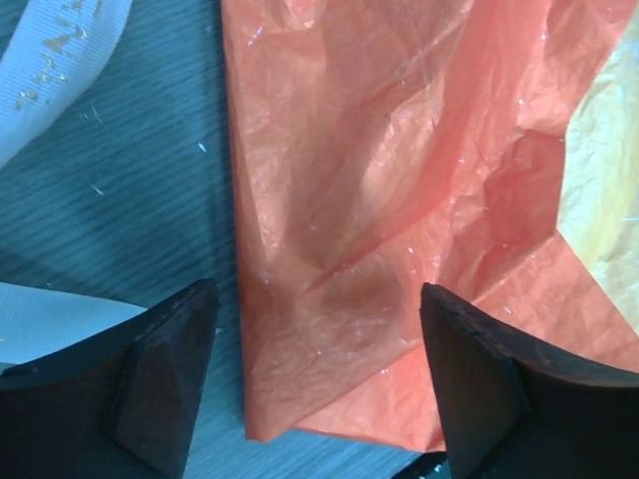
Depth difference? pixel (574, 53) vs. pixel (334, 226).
Looks like 0.9 inches.

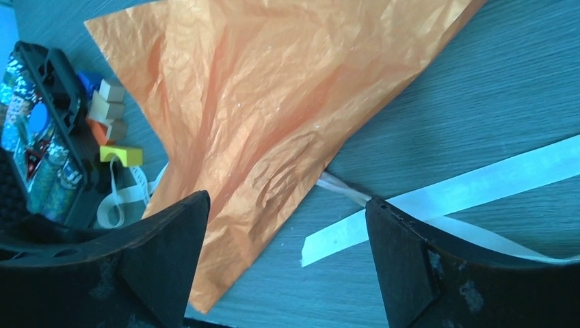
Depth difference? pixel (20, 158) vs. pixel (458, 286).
Looks like 19.0 inches.

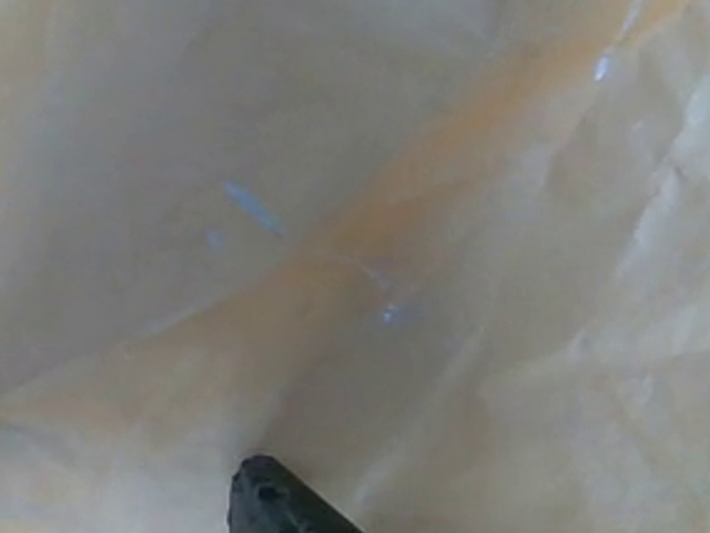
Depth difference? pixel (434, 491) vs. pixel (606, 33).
Looks like 0.9 inches.

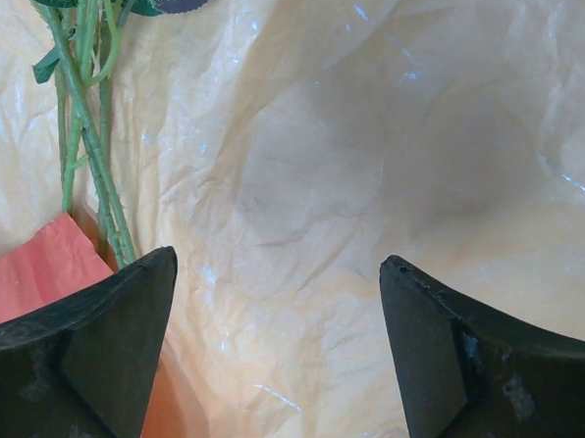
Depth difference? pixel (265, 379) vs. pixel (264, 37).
Looks like 3.0 inches.

